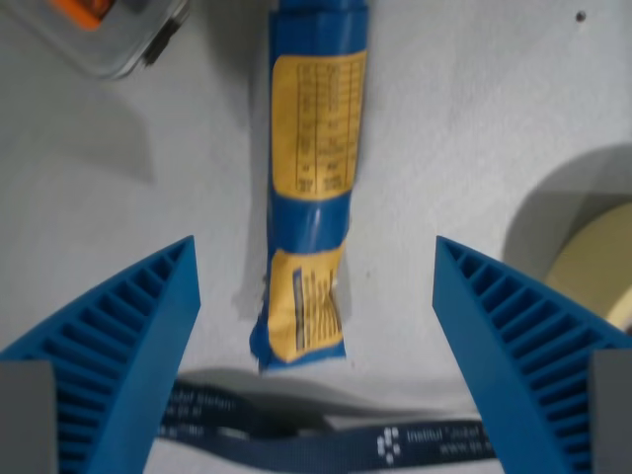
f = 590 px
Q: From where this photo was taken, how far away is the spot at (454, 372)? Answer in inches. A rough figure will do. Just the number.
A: 11
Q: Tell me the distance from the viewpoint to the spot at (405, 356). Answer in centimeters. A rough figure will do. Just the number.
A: 28
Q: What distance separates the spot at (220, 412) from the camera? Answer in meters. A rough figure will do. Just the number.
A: 0.27
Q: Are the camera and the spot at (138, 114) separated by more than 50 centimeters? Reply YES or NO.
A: NO
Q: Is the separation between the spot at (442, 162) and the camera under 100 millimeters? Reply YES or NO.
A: NO
